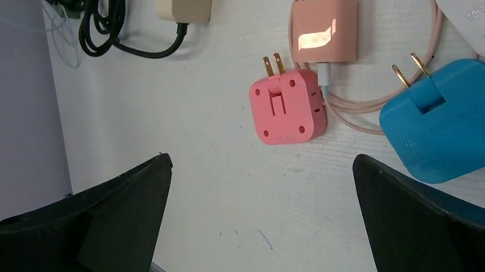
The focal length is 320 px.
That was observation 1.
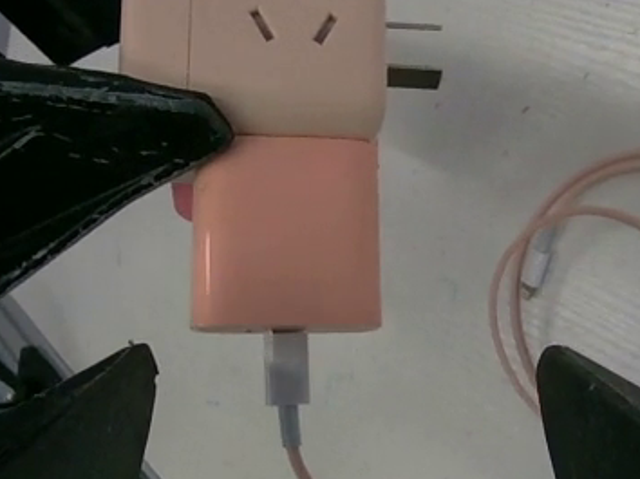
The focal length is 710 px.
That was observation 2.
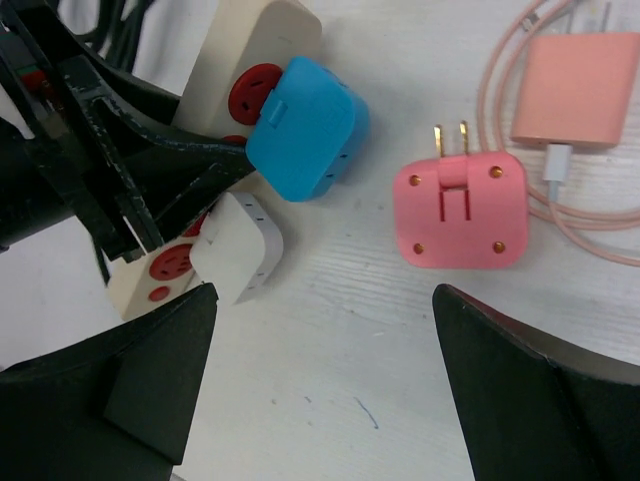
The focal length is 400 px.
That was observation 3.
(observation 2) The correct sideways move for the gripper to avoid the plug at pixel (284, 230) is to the right.
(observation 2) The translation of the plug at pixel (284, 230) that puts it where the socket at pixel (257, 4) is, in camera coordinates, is 1 cm left, 5 cm up and 0 cm back.
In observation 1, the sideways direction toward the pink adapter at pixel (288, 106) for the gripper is right.
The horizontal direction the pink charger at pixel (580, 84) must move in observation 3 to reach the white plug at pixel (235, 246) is left.
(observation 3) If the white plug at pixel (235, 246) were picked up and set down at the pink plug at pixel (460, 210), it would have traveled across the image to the right.
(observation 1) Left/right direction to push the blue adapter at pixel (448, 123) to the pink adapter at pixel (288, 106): left.
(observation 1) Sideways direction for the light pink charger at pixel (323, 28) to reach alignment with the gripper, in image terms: left.
